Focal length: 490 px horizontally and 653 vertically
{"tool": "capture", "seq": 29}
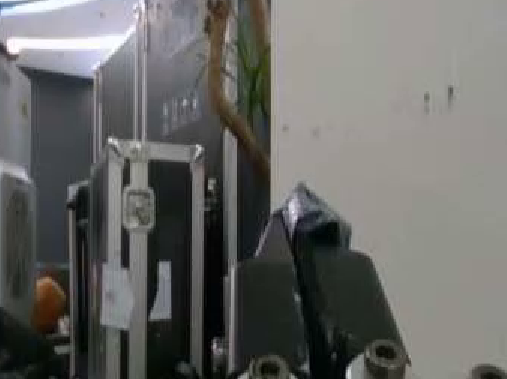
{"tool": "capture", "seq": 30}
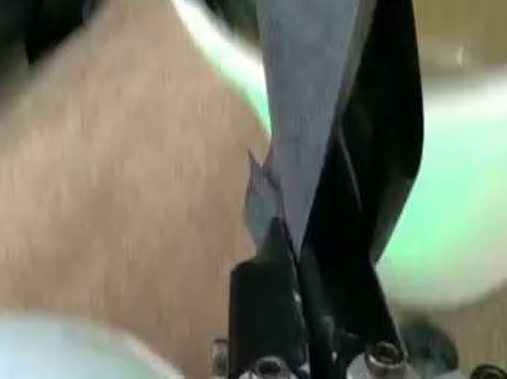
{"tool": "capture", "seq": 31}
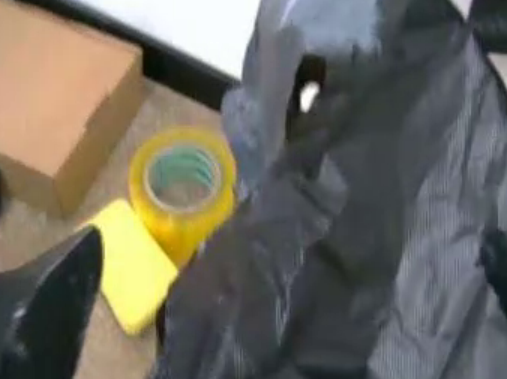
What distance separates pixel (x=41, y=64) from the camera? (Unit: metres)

About 0.596 meters

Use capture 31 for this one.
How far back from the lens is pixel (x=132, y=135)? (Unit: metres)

About 0.622 meters

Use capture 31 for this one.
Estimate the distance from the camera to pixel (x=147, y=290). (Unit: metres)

About 0.471 meters

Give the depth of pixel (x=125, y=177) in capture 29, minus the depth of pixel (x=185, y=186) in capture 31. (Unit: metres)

0.593 meters

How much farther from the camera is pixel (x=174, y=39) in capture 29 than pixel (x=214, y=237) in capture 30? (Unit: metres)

1.426 meters

